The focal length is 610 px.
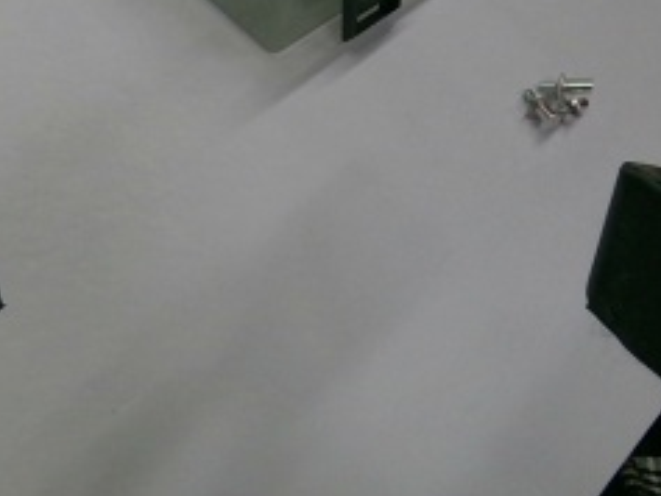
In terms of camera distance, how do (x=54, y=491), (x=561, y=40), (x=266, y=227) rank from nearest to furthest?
(x=54, y=491), (x=266, y=227), (x=561, y=40)

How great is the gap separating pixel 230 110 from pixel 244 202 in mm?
35

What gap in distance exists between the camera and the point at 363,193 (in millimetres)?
193

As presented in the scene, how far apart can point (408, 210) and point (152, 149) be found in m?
0.083

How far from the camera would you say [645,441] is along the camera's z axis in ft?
0.595

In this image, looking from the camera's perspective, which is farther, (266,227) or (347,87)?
(347,87)

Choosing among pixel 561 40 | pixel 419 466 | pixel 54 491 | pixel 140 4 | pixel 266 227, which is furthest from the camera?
pixel 561 40

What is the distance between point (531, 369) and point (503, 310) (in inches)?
0.71

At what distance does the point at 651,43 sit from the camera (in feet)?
0.810

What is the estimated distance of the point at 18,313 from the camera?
0.156 m

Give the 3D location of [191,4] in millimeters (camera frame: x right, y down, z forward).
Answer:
(-51, -89, 214)

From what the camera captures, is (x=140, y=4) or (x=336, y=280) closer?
(x=336, y=280)

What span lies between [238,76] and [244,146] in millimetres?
29

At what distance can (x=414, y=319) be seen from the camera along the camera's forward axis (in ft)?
0.586

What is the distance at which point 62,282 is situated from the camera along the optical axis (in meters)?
0.162

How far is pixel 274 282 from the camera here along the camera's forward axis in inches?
6.88

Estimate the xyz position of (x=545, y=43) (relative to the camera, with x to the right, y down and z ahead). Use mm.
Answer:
(80, -77, 237)

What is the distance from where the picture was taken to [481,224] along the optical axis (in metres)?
0.197

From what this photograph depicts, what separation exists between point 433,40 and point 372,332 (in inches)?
4.59

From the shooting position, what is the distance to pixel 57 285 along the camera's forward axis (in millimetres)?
161

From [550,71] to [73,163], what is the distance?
0.172 m

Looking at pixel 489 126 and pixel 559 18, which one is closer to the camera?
pixel 489 126

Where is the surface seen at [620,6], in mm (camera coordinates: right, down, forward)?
(114, -96, 253)
